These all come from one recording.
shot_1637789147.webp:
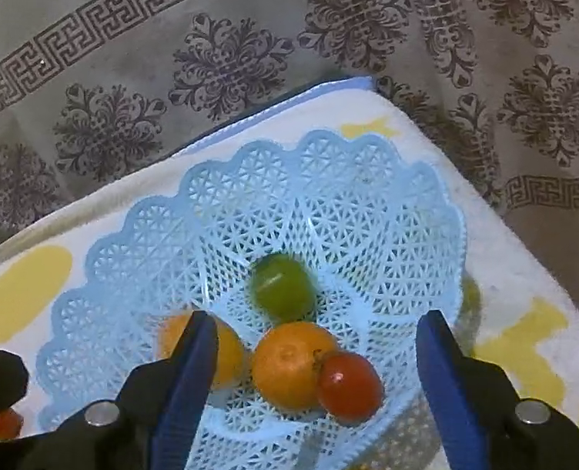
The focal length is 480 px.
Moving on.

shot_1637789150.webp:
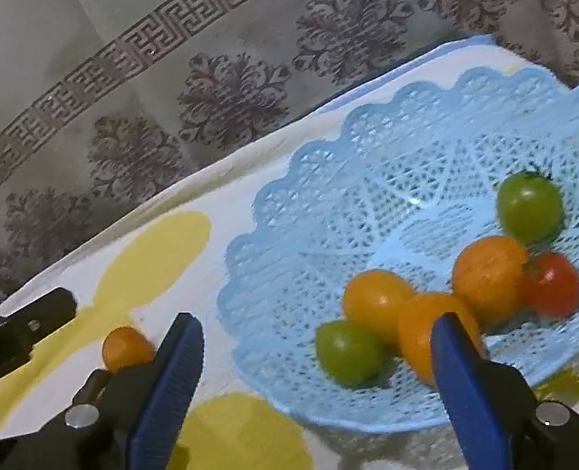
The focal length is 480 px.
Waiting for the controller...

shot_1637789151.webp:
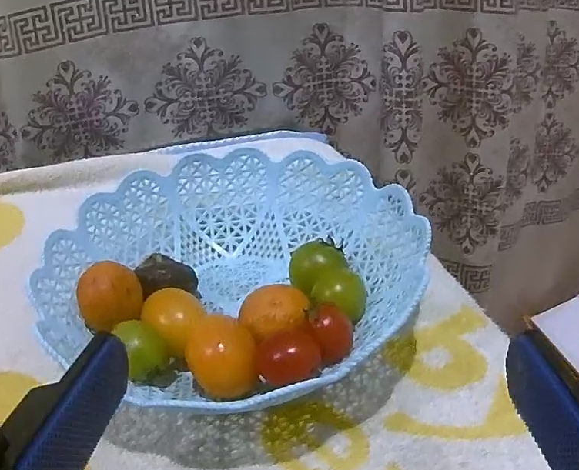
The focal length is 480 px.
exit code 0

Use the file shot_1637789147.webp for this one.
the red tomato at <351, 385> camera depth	0.162 m.
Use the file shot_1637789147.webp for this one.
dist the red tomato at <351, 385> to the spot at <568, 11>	0.435 m.
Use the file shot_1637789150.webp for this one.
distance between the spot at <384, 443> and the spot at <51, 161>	0.524 m.
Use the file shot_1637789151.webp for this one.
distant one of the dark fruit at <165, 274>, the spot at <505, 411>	The dark fruit at <165, 274>.
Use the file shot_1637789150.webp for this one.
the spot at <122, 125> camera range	0.543 m.
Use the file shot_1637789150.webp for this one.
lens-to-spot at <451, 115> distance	0.269 m.
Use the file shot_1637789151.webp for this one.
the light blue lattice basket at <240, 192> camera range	0.332 m.
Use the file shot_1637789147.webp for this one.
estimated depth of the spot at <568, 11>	0.377 m.
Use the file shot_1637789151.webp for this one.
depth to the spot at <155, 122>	0.550 m.
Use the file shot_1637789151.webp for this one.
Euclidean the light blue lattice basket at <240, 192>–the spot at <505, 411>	0.223 m.
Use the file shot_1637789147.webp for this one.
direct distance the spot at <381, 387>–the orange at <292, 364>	0.038 m.
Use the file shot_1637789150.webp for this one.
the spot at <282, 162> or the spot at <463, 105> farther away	The spot at <282, 162>.
